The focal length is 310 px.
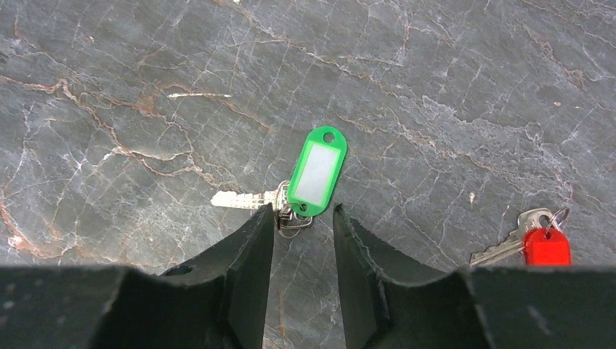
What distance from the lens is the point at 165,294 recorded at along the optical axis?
4.2cm

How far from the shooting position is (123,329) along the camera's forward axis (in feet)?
0.109

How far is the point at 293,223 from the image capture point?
0.528ft

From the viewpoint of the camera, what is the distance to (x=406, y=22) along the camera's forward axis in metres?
0.178

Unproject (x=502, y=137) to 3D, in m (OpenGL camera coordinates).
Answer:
(0.108, 0.021, -0.172)

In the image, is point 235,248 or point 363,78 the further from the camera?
point 363,78

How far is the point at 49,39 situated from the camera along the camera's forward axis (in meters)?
0.169

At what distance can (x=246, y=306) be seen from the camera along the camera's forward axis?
0.080 m

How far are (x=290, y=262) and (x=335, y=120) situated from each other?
7.8 centimetres

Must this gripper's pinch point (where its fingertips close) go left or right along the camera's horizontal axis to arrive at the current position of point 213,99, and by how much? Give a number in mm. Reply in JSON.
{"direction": "left", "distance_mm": 48}

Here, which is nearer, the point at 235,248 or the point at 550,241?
the point at 235,248

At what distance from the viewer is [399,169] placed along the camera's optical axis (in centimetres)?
16.7

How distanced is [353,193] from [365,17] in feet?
0.327

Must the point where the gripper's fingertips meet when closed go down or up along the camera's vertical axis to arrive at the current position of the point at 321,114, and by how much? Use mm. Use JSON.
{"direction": "up", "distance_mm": 50}

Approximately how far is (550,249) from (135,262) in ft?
0.691

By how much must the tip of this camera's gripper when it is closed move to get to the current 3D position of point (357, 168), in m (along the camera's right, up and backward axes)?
(0.029, 0.021, -0.017)

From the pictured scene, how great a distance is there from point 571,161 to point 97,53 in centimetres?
26.6

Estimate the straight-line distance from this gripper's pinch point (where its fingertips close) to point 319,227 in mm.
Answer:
18

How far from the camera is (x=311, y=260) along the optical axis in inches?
6.28

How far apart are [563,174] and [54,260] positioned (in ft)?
0.885

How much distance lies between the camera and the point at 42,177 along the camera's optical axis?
0.159m

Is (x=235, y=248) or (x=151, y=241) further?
(x=151, y=241)

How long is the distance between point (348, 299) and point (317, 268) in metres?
0.064

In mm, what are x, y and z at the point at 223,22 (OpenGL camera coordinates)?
(-46, 85, -174)

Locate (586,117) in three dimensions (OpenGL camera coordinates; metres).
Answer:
(0.158, 0.033, -0.175)
